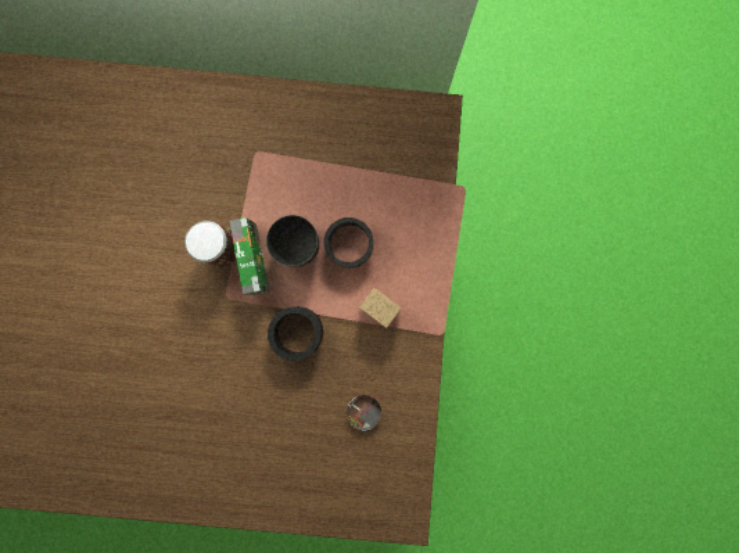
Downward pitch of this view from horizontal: 87 deg
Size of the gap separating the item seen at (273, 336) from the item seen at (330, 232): 4.0 inches
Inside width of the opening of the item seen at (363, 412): 2.5 inches
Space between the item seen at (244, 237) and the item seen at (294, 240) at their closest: 1.0 inches
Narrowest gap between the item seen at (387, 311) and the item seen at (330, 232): 2.0 inches
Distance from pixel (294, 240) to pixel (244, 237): 4.5 inches
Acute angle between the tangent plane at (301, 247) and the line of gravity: 90 deg
